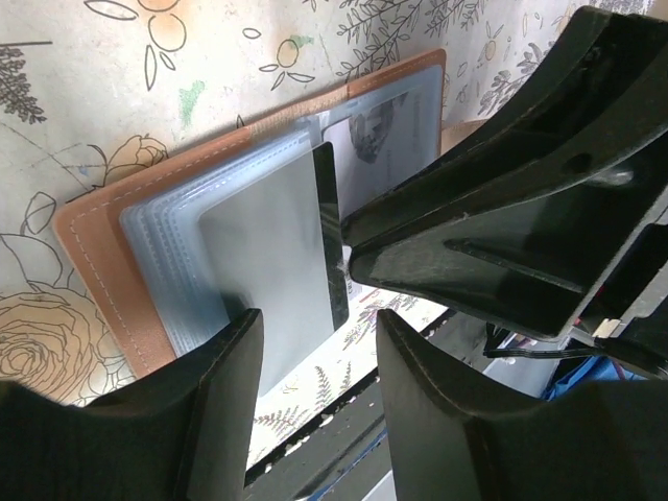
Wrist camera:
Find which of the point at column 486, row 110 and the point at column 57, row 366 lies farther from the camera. point at column 486, row 110
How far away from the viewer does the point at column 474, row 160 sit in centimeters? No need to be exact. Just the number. 16
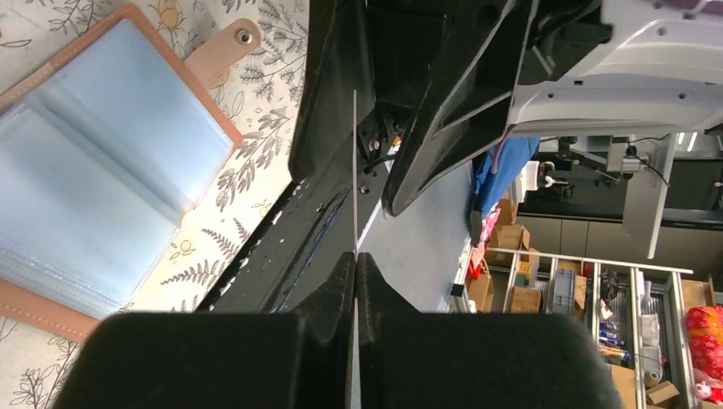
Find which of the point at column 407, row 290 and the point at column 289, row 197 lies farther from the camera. point at column 407, row 290
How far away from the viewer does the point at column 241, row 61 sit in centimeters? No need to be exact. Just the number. 27
